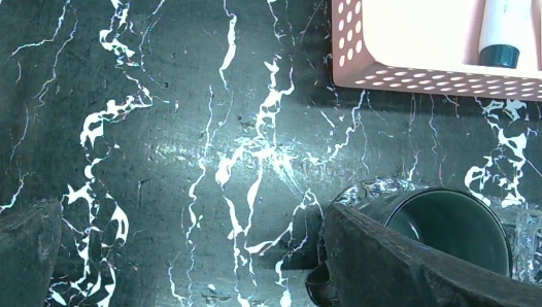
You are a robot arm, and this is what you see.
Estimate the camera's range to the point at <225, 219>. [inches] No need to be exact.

About 14 inches.

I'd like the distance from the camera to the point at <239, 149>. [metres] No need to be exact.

About 0.35 metres.

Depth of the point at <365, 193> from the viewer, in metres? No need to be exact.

About 0.38 metres.

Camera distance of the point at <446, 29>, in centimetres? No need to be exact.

About 42 centimetres.

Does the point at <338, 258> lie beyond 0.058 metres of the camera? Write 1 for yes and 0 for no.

1

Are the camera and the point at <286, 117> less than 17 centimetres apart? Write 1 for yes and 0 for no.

0

